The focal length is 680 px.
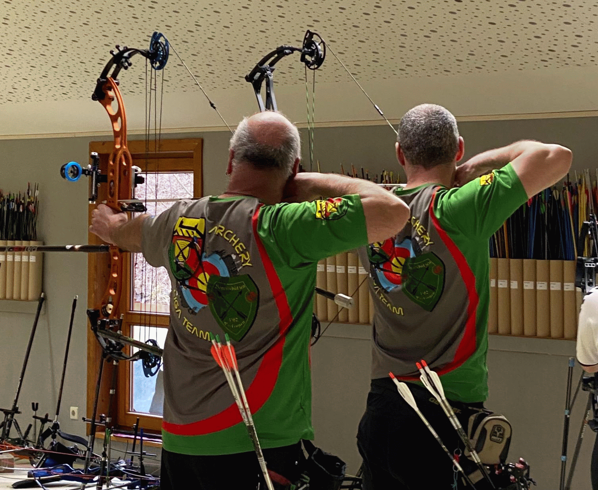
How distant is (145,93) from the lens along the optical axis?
3.37 meters

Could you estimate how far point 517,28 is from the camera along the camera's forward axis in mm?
2504

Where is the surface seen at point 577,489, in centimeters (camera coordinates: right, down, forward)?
(135, 119, 330)

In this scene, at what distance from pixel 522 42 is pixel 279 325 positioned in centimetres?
173

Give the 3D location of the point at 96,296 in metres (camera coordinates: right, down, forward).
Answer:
(-1.36, 0.34, 4.55)

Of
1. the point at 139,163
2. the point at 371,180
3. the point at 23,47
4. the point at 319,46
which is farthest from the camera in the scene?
the point at 139,163

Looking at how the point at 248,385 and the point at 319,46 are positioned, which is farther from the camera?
the point at 319,46

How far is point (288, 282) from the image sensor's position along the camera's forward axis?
59.9 inches

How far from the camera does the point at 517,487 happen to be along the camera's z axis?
65.9 inches

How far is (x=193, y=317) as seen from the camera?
159 centimetres

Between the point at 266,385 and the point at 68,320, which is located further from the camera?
the point at 68,320

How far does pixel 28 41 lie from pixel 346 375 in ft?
7.80

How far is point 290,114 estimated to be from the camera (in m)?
3.83

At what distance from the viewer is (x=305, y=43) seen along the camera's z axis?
242 centimetres

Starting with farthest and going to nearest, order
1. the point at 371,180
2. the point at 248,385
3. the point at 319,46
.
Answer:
the point at 371,180 > the point at 319,46 > the point at 248,385

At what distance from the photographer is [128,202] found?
213cm

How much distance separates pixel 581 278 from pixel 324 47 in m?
1.42

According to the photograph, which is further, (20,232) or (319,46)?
(20,232)

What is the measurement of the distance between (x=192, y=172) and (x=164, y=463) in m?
2.94

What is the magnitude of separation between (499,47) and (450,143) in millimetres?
1091

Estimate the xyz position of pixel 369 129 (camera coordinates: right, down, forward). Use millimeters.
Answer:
(392, -648, 3799)

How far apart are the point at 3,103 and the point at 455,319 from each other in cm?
357

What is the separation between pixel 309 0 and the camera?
2.41 m
